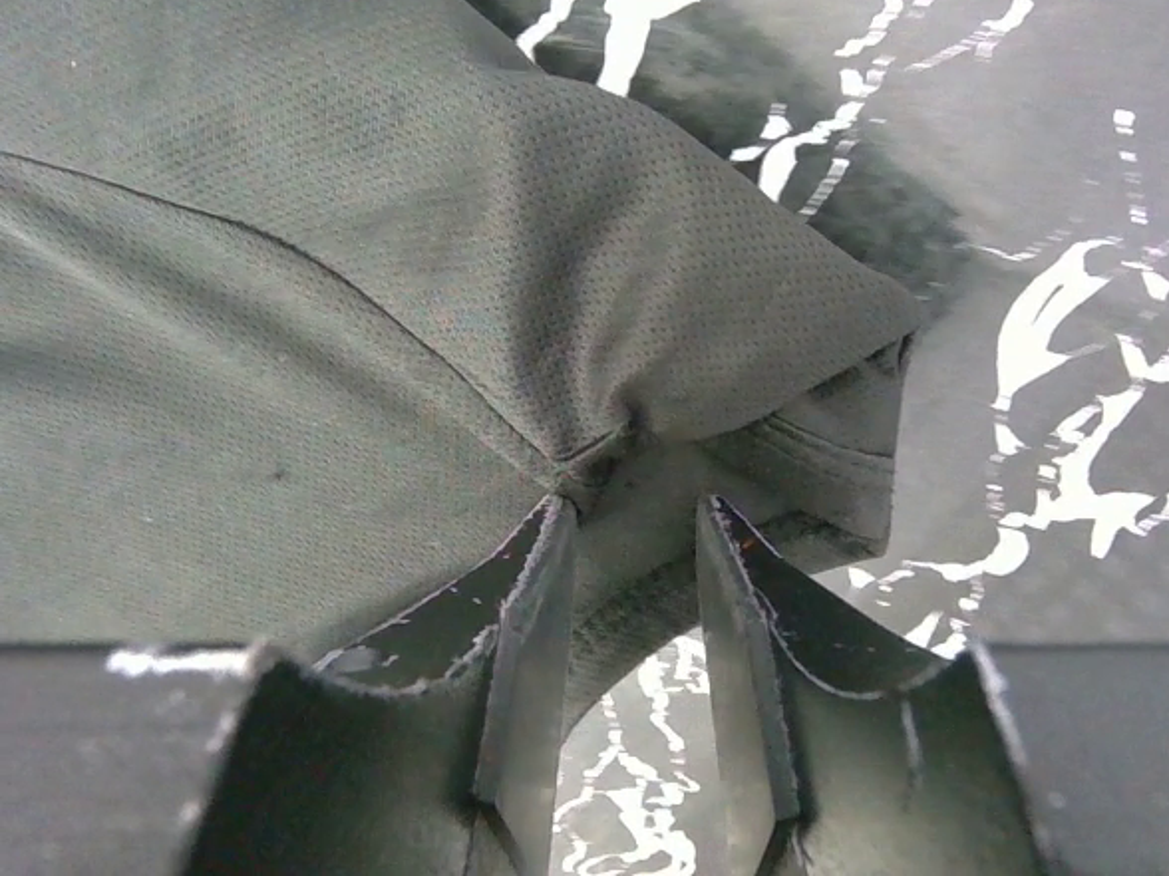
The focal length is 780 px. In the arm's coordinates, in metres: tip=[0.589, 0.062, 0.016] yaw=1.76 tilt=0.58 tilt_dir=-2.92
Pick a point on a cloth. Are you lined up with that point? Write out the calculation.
Cloth: at (360, 285)
Where the gripper would land: (635, 500)
Error right in the picture ≈ -0.049 m
Error up in the picture ≈ 0.043 m
Picture right, in the arm's axes = (cos(yaw), sin(yaw)) = (cos(1.76), sin(1.76)) = (-0.188, 0.982)
Picture up, in the arm's axes = (-sin(yaw), cos(yaw)) = (-0.982, -0.188)
Move = error right * picture right + error up * picture up = -0.049 * (-0.188, 0.982) + 0.043 * (-0.982, -0.188) = (-0.033, -0.056) m
New position = tip + move = (0.589, 0.062) + (-0.033, -0.056) = (0.556, 0.006) m
Length of the move = sqrt((-0.033)^2 + (-0.056)^2) = 0.065 m
Lined up (within 0.02 m)? 0.065 >= 0.02, so no
